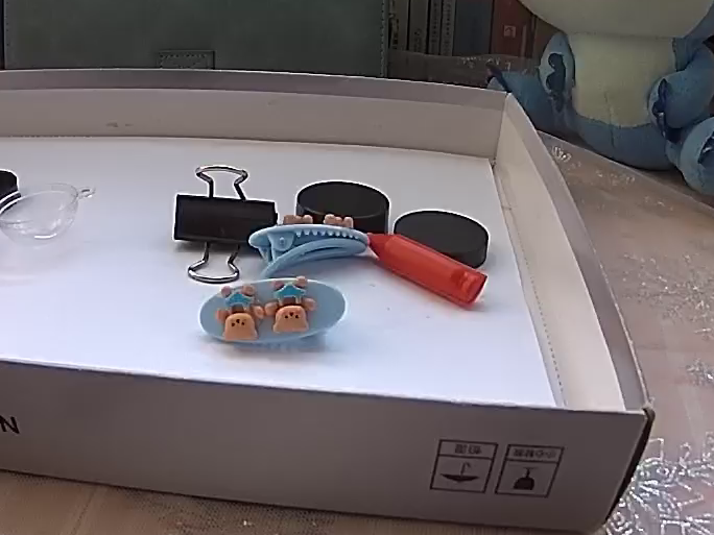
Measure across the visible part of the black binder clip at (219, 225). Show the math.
True size ≈ 2.9 cm
Edge pixels: (176, 196), (248, 244)
Size in the image = √((248 - 176)² + (244 - 196)²) = 87 px
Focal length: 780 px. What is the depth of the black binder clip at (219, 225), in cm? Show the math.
Distance = focal length × true size / size in the image = 780 × 2.9 / 87 = 26.0 cm
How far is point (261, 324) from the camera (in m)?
0.213
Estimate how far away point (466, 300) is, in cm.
23.2
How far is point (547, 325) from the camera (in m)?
0.222
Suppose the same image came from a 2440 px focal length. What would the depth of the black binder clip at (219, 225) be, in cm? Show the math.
Distance = focal length × true size / size in the image = 2440 × 2.9 / 87 = 81.3 cm
